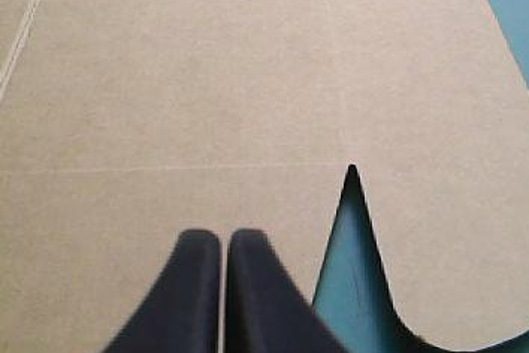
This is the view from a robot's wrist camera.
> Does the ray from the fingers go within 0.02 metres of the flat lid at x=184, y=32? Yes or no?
no
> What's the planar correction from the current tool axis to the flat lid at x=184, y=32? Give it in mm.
left 19 millimetres and down 51 millimetres
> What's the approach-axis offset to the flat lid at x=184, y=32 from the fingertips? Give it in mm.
319 millimetres
